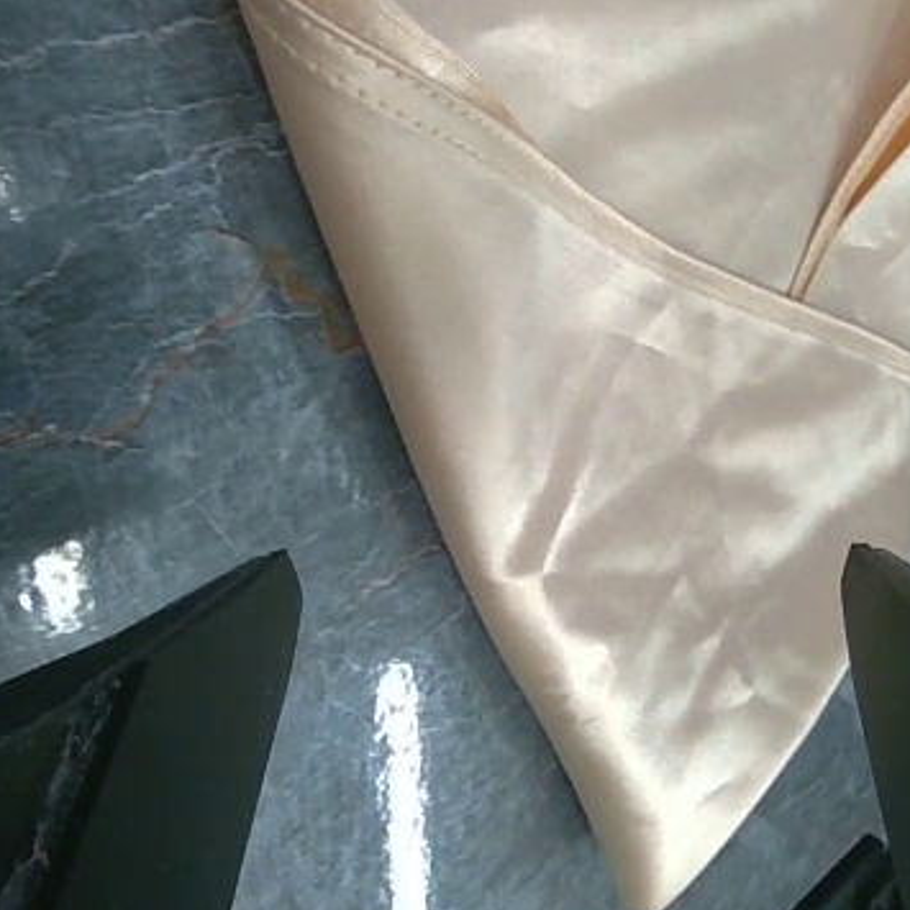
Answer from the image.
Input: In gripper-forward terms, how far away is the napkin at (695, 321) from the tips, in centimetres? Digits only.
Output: 10.3
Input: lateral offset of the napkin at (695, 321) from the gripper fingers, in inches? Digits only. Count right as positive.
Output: +1.2
